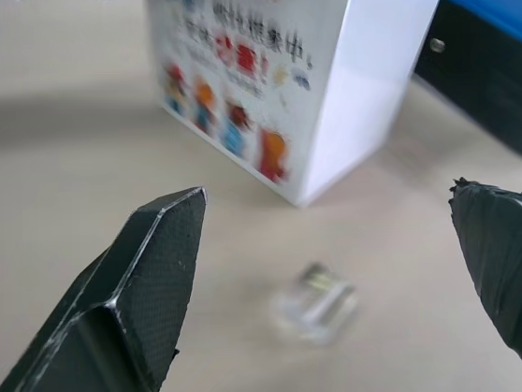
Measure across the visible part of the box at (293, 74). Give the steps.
Real size ≈ 19.2 cm
Endpoints: (158, 74), (409, 74)
Size in pixels = 409 - 158 = 251 px
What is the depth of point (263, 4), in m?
0.197
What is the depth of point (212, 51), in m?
0.238
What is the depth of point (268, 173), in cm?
25.2
